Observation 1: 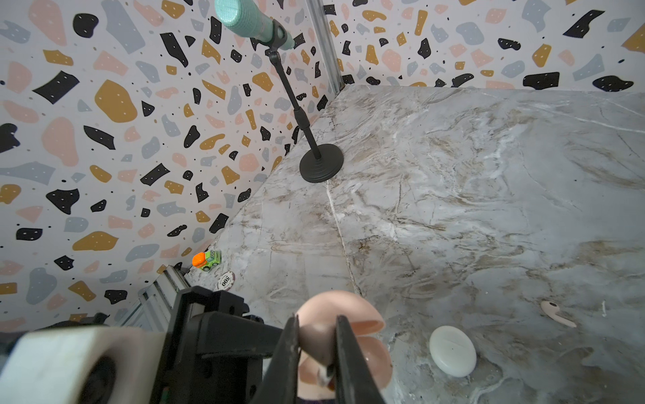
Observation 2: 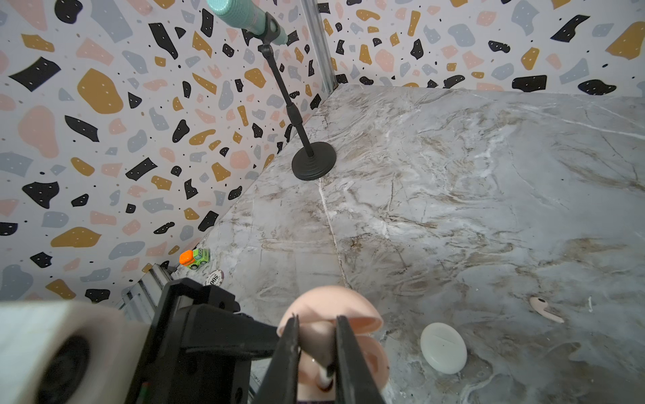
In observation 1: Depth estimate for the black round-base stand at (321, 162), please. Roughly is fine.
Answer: roughly 556 mm
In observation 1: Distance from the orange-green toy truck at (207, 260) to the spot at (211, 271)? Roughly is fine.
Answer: roughly 29 mm
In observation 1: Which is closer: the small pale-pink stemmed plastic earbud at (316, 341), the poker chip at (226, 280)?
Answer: the small pale-pink stemmed plastic earbud
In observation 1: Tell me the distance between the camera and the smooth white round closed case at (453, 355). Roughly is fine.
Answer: roughly 269 mm
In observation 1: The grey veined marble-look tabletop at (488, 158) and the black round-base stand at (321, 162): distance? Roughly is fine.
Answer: roughly 340 mm
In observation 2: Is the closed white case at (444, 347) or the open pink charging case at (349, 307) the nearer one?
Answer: the open pink charging case
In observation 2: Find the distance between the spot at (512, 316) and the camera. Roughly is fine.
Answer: roughly 281 mm
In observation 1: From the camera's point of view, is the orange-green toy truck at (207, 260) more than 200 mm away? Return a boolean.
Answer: true
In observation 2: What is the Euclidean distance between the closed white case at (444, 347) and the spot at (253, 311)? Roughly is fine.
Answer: roughly 291 mm
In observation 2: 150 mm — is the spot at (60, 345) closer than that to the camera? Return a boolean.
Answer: true
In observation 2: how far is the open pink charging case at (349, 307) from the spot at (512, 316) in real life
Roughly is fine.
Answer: roughly 303 mm
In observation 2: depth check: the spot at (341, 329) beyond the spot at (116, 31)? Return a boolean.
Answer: false
